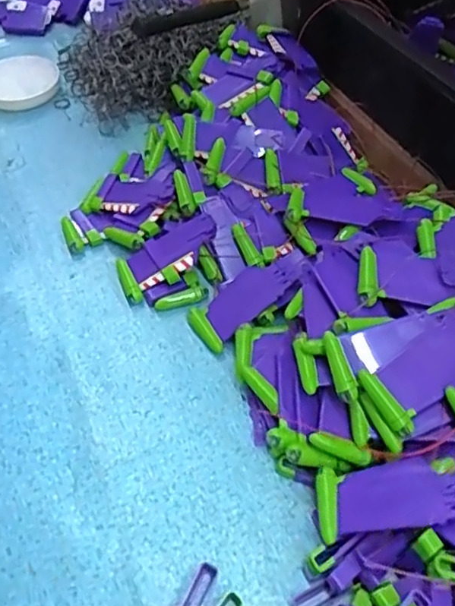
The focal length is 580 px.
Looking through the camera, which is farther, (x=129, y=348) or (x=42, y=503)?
(x=129, y=348)

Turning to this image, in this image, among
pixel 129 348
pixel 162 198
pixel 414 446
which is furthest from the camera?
pixel 162 198

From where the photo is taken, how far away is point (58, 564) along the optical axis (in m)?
0.365

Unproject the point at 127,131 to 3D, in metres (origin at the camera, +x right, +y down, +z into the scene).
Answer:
(-0.109, -0.187, 0.615)

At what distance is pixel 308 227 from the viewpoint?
455mm

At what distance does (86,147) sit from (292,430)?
14.51 inches

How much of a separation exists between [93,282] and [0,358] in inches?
3.68

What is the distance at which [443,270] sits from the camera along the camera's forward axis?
1.298 feet

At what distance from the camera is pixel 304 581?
36.3cm

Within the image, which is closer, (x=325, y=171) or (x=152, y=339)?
(x=152, y=339)

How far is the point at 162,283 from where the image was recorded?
469mm

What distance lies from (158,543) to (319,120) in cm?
38.1

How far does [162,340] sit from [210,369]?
44mm

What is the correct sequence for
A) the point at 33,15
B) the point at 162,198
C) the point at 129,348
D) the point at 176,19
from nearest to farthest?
the point at 129,348 < the point at 162,198 < the point at 176,19 < the point at 33,15

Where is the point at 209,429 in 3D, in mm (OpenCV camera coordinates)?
(-13, 85, 416)

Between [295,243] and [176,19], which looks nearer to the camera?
[295,243]

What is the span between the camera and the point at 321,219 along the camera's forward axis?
0.455 meters

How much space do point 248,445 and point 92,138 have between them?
0.369 meters

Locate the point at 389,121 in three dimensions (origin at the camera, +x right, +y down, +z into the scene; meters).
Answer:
(0.145, -0.163, 0.505)

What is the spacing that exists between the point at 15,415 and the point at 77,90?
0.402 meters

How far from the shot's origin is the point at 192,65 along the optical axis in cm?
54.4

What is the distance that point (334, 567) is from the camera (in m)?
0.351

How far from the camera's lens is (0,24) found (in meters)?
0.731
